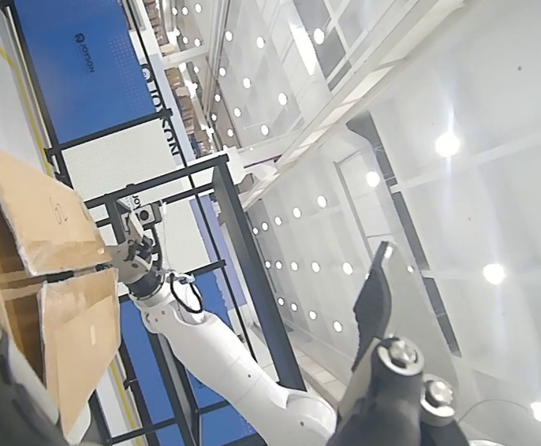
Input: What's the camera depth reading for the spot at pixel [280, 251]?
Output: About 7.1m.
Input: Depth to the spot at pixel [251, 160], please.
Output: Estimated at 6.5m.
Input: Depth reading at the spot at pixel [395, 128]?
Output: The camera is 5.7m from the spot at pixel [395, 128].
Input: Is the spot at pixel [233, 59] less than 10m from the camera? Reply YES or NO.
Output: YES
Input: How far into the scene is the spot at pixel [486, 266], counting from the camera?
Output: It's roughly 5.2m from the lens.
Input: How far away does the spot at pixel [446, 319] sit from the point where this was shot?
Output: Roughly 5.7m.
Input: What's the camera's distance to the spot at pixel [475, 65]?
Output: Depth: 4.9m.
